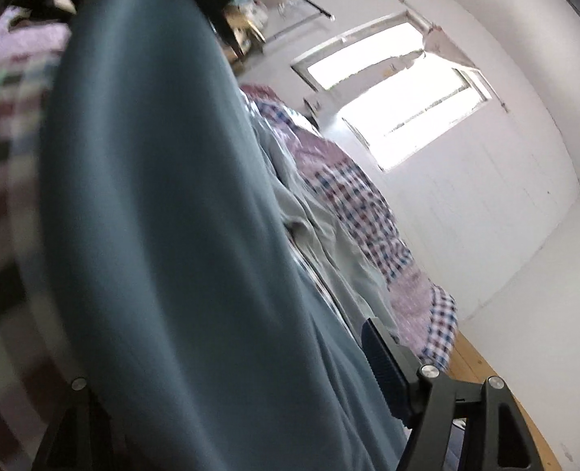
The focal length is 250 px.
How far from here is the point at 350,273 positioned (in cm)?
77.0

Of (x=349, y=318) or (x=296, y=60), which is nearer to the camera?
(x=349, y=318)

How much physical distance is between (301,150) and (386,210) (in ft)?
1.595

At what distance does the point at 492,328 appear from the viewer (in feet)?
3.577

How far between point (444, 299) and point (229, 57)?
1725mm

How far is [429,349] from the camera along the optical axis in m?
0.715

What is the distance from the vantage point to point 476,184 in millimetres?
1284

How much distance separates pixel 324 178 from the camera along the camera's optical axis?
921 mm

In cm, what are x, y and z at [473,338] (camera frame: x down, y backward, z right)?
(61.9, -116.6, 116.7)

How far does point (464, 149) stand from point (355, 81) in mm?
824

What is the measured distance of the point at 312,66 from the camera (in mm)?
1435

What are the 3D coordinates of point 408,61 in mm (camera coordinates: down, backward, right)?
(-1133, -1184, 751)

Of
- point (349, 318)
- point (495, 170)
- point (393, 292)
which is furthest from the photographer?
point (495, 170)

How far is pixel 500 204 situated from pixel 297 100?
1527mm

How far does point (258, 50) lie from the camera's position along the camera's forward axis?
1.378 meters

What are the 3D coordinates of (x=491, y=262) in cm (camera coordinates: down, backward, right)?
(15.3, -130.1, 138.9)

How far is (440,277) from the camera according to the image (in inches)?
54.23

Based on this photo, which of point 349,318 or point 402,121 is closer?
point 349,318

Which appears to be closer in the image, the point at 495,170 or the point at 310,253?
the point at 310,253

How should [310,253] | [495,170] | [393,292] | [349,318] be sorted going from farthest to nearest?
[495,170] → [393,292] → [310,253] → [349,318]

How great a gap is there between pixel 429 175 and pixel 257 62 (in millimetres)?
1362

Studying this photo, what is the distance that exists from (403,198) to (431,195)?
0.195 meters

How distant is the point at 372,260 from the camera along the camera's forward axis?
0.894 meters
